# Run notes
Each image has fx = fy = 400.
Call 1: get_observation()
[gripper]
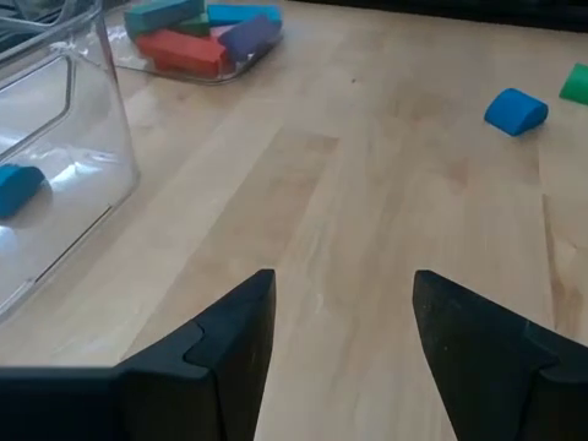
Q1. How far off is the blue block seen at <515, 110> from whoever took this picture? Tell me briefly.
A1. 11.2 inches or so.

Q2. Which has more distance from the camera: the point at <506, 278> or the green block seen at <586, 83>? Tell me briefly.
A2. The green block seen at <586, 83>, by depth.

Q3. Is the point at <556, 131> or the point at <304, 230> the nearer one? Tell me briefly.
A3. Should be the point at <304, 230>.

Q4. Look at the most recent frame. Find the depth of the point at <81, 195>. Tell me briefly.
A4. Roughly 10.1 inches.

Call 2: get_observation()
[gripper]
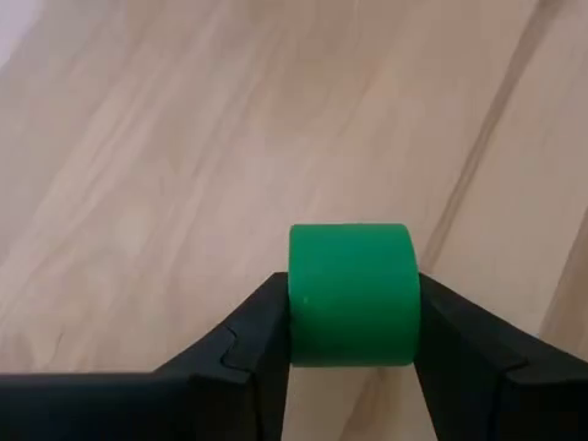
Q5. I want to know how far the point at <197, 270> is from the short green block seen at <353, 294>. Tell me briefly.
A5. That's roughly 3.0 inches.

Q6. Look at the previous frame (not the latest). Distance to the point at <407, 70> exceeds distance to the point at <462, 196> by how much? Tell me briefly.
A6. The point at <407, 70> is 4.8 inches farther back.

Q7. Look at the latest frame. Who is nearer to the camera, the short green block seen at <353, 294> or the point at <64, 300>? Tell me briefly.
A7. The closer one is the short green block seen at <353, 294>.

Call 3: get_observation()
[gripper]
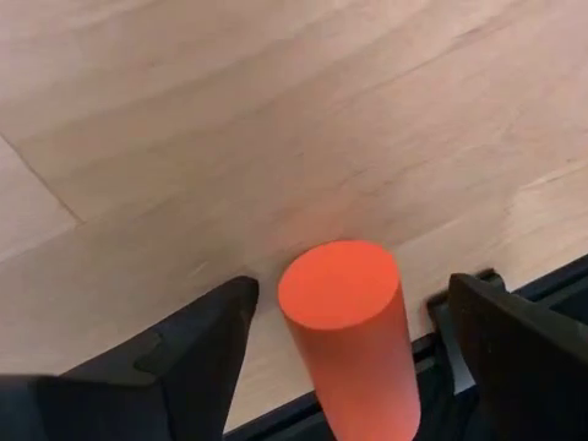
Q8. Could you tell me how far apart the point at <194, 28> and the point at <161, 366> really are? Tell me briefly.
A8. roughly 2.5 inches

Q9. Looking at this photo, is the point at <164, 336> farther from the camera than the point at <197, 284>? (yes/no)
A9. no

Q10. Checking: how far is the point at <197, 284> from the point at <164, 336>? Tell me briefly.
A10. It's about 1.5 inches.

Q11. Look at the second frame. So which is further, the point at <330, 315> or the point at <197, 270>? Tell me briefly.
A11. The point at <197, 270> lies farther out.

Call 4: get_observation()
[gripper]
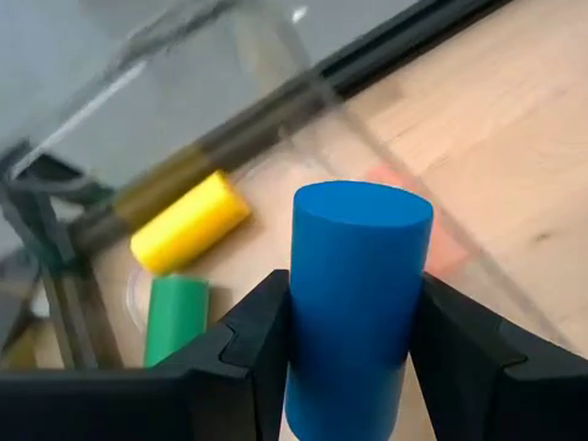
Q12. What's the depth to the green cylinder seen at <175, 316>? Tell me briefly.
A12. That's 7.5 inches.

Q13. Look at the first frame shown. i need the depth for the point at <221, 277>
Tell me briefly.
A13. It's about 8.2 inches away.

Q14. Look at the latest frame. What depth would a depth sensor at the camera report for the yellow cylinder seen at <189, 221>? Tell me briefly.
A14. It's 8.2 inches away.

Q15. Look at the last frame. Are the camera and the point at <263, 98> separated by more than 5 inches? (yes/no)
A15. yes

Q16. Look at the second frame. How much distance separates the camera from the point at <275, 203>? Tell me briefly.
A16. Estimated at 5.8 inches.

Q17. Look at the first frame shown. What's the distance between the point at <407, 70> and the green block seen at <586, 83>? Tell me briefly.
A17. Straight line: 5.7 inches.

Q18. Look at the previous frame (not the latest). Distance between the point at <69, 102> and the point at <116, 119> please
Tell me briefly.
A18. Looks like 0.4 inches.

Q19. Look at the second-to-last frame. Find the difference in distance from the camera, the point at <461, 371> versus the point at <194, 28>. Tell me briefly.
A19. Around 2.1 inches deeper.

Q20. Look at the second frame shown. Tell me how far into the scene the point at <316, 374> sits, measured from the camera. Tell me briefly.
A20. Approximately 5.3 inches.

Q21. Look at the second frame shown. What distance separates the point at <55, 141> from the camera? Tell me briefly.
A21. Roughly 6.2 inches from the viewpoint.

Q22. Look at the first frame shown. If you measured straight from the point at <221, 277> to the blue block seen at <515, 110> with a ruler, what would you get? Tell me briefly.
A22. roughly 9.4 inches

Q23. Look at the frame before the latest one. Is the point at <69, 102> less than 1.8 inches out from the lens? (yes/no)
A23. no

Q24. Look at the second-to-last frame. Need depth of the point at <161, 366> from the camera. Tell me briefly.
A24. Depth: 2.4 inches.

